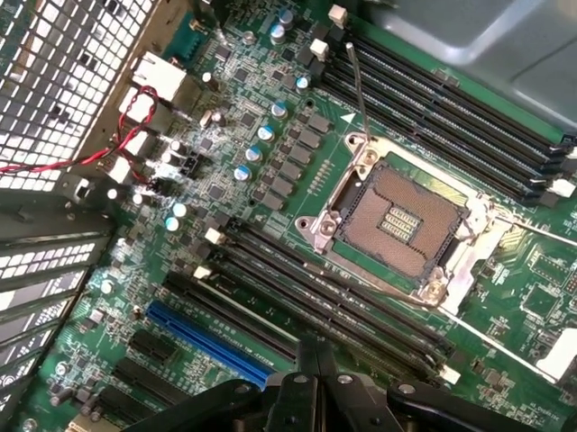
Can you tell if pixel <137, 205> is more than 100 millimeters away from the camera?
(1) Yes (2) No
(1) Yes
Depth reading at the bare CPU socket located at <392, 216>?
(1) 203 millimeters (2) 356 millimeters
(1) 203 millimeters
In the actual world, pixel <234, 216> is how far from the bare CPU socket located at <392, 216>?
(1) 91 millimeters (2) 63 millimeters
(1) 91 millimeters
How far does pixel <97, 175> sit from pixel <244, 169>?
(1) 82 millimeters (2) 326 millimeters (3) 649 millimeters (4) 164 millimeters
(1) 82 millimeters
